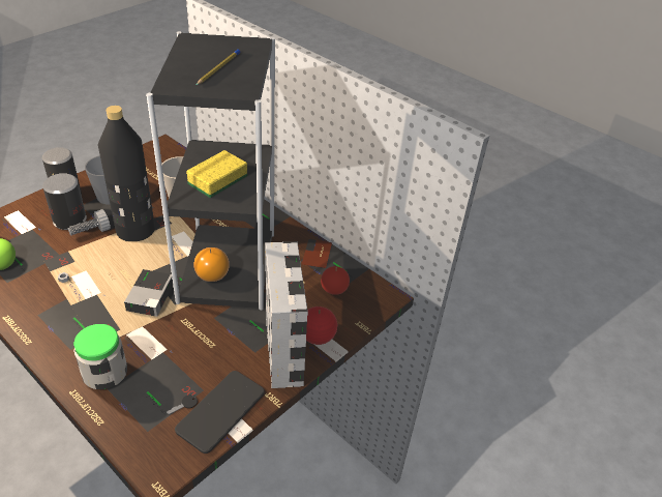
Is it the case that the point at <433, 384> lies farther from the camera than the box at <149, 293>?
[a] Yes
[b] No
a
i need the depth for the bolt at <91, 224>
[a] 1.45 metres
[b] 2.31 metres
a
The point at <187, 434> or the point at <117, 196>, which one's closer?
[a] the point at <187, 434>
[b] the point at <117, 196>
a
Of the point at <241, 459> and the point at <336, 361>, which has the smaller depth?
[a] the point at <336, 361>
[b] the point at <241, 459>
a
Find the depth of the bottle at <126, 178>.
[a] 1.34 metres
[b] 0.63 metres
a
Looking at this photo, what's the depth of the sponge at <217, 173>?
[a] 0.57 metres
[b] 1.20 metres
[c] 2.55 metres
b
